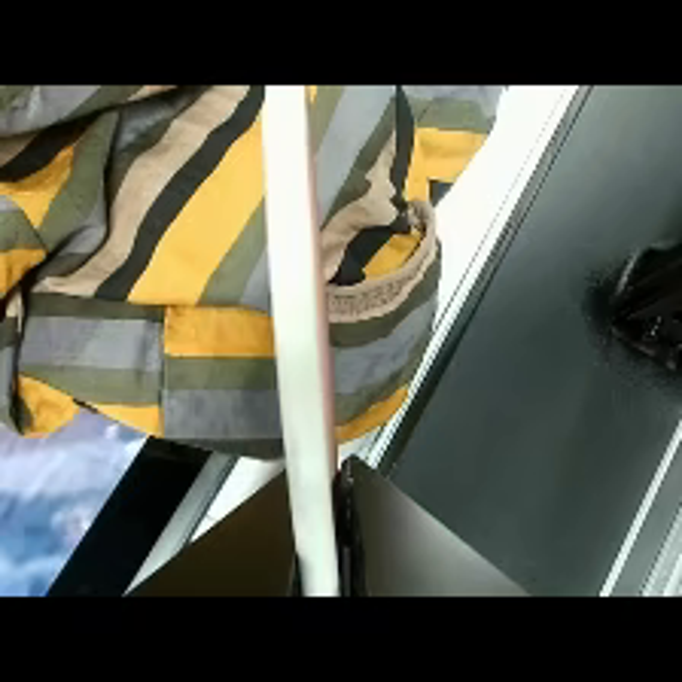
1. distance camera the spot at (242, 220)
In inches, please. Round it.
13
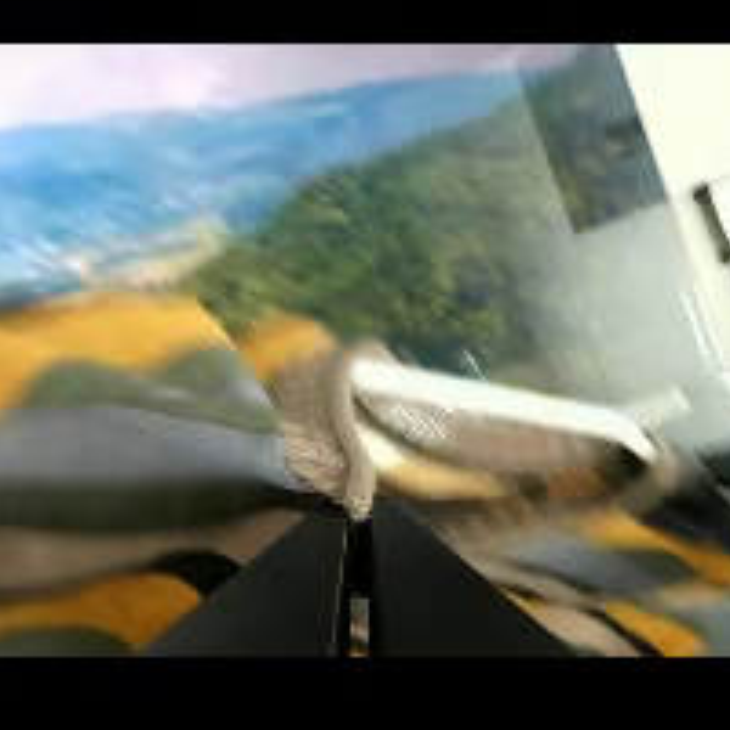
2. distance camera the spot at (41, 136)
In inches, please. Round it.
20
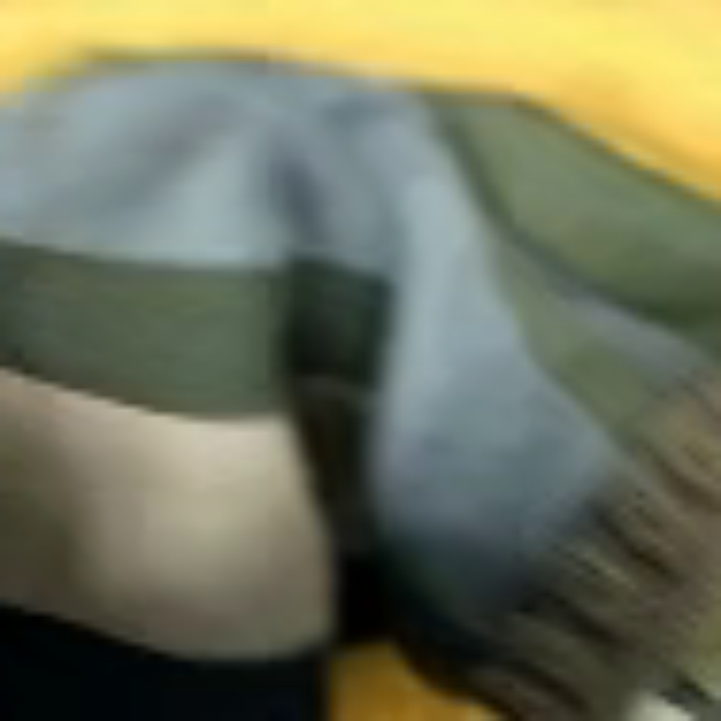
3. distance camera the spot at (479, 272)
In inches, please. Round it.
7
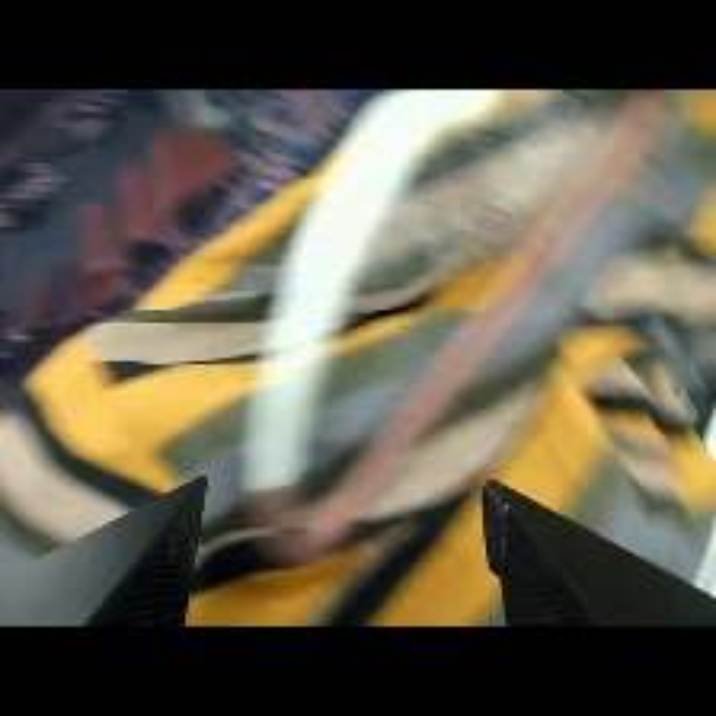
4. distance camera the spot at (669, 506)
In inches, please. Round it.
13
